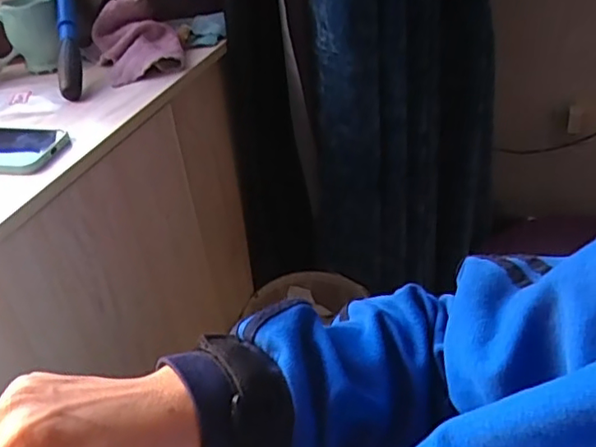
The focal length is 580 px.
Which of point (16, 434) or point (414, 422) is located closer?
point (16, 434)

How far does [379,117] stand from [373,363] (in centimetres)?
57.5

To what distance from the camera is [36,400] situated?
0.249 m

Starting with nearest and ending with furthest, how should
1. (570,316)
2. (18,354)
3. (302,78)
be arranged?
(570,316)
(18,354)
(302,78)

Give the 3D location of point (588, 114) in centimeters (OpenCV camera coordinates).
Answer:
(60.5, -22.8, 122.3)

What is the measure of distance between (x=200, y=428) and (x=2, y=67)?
71.0 centimetres

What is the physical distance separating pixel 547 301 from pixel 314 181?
0.701 m

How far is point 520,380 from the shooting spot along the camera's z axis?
306mm

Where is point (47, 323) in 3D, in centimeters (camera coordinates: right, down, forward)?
(-25.7, 10.2, 59.1)

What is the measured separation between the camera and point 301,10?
0.788 metres

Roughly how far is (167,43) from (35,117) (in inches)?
7.94

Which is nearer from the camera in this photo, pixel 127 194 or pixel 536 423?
pixel 536 423

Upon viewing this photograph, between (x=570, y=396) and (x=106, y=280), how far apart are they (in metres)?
0.555

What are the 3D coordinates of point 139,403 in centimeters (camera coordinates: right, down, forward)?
(-7.3, 8.3, 26.9)

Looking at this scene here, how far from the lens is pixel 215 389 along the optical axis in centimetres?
29.4

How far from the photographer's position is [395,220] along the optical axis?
1.013 m

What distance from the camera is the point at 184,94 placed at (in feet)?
2.516

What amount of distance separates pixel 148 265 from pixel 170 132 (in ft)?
0.584

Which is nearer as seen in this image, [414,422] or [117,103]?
[414,422]

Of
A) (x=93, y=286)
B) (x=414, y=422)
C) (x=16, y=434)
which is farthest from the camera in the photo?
(x=93, y=286)

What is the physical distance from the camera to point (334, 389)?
0.316m

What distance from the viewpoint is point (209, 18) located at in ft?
2.716

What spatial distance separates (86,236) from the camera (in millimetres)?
626
